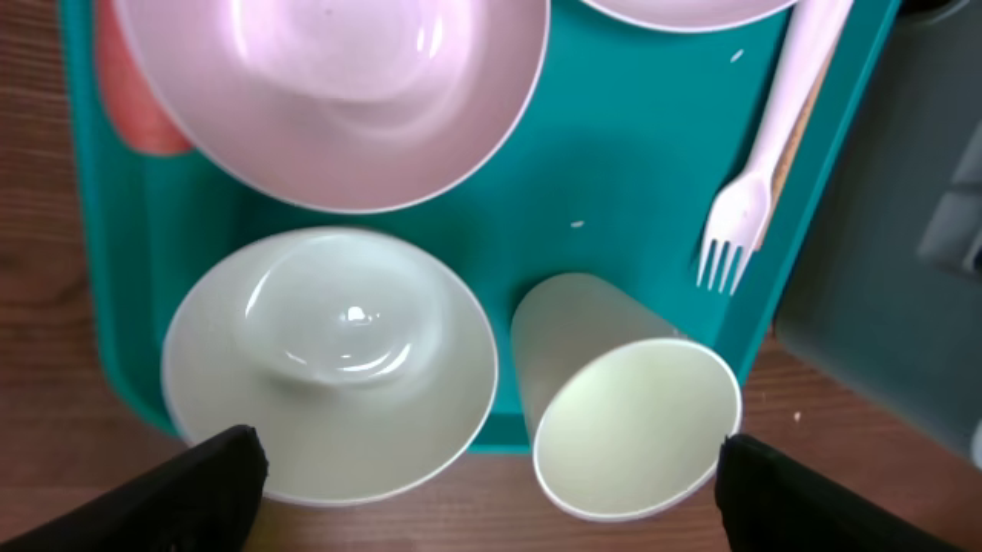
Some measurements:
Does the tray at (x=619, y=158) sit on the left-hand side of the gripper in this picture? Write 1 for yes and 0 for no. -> 0
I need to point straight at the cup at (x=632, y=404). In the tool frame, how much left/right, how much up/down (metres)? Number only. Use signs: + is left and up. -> -0.062, -0.074
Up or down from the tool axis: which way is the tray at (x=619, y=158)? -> up
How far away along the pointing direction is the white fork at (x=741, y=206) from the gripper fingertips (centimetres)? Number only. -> 15.2
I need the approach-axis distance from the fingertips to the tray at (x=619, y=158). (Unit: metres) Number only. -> 0.150
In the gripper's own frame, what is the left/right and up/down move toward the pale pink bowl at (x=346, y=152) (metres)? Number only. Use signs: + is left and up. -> 0.055, 0.032
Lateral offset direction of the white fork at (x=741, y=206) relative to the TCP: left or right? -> right
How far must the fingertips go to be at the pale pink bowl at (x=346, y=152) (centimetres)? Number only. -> 13.4
